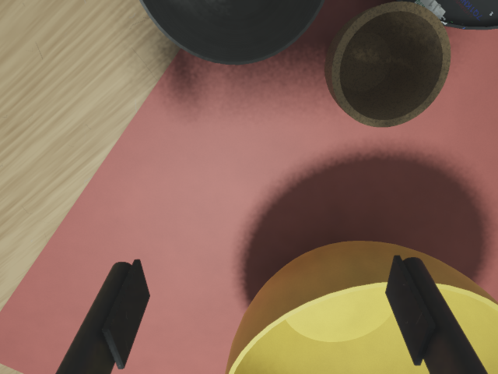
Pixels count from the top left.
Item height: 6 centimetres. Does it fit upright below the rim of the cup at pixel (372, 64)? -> no
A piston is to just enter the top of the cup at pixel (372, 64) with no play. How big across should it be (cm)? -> approximately 5 centimetres
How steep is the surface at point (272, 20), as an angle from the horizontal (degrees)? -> approximately 47 degrees
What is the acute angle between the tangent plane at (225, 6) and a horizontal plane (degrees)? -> approximately 0 degrees
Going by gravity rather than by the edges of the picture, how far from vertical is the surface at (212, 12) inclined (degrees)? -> approximately 50 degrees
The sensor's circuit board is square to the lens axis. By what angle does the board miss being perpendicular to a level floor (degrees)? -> approximately 66 degrees
